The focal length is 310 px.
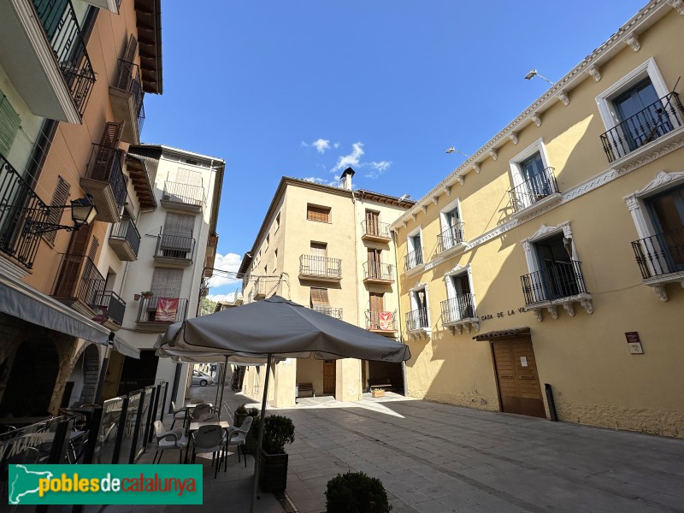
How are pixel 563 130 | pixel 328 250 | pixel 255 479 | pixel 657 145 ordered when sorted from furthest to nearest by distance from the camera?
1. pixel 328 250
2. pixel 563 130
3. pixel 657 145
4. pixel 255 479

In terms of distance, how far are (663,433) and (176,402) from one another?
16.1 meters

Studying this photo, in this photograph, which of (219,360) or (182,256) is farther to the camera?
(182,256)

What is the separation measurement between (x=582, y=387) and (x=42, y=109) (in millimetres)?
14001

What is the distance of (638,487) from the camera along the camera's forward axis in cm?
456

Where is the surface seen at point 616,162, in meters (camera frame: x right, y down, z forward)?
(7.40, -2.53, 8.41)

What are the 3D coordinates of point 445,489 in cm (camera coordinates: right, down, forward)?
(156, 350, 468)

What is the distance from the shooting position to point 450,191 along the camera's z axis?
15.5m

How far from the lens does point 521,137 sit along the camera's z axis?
12.0 m

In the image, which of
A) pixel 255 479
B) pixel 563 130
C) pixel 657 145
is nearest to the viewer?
pixel 255 479

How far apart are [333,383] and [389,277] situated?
7439 mm

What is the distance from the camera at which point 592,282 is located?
356 inches

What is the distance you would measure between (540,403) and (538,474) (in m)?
6.12

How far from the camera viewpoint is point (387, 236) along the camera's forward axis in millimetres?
19734

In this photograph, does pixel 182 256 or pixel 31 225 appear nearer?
pixel 31 225

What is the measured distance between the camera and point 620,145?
339 inches

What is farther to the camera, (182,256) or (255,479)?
(182,256)

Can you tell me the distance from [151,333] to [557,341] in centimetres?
1577

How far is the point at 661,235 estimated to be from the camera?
24.9 feet

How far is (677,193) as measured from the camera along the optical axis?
7578 mm

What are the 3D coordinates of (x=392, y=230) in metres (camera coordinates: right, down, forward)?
(3.28, -1.68, 20.06)

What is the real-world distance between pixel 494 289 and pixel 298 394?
40.1ft

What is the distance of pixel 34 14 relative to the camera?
13.1ft
